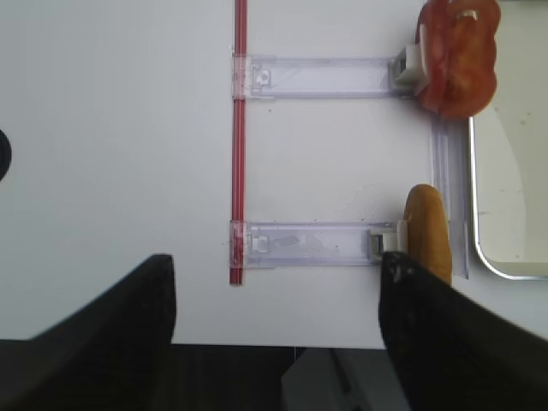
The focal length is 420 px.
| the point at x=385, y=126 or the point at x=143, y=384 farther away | The point at x=385, y=126 |
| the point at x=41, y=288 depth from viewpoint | 34.8 centimetres |
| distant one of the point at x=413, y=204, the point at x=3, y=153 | The point at x=3, y=153 |
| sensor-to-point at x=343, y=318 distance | 33.8 centimetres |
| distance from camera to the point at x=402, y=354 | 10.2 centimetres |
